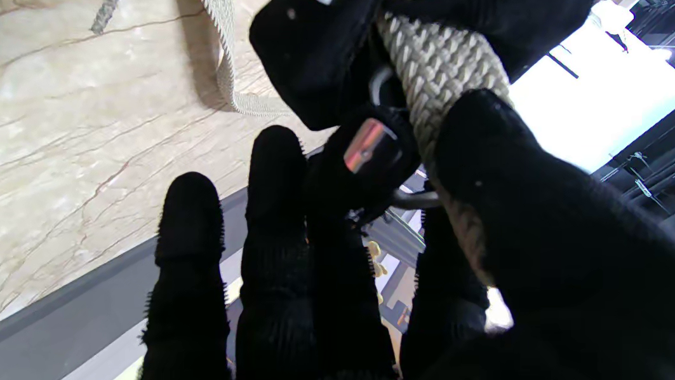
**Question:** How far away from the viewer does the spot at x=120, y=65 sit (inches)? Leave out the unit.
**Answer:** 8.9

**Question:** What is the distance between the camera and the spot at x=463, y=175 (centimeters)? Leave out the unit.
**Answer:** 7.2

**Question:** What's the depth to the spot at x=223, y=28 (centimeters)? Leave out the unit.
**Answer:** 26.7

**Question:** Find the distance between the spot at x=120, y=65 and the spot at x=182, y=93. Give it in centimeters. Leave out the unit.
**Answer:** 7.1

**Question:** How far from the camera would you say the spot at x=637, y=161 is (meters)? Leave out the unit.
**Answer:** 3.352

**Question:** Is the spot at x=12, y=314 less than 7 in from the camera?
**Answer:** no

